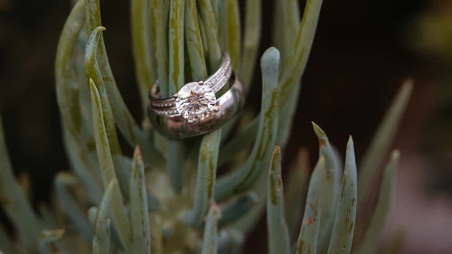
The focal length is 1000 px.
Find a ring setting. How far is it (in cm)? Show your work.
Position in the image: (198, 104)
Edges: (153, 124), (242, 84)
Size in pixels = sqrt((242 - 153)^2 + (124 - 84)^2) = 98 px
Physical size: about 2.0 cm
Depth = focal length * physical size / size in pixels = 1000 * 2.0 / 98 = 20.4 cm
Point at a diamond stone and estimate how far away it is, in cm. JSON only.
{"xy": [196, 101], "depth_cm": 20.2}
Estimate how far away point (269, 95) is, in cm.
20.6
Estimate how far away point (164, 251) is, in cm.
24.3
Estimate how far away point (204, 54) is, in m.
0.21
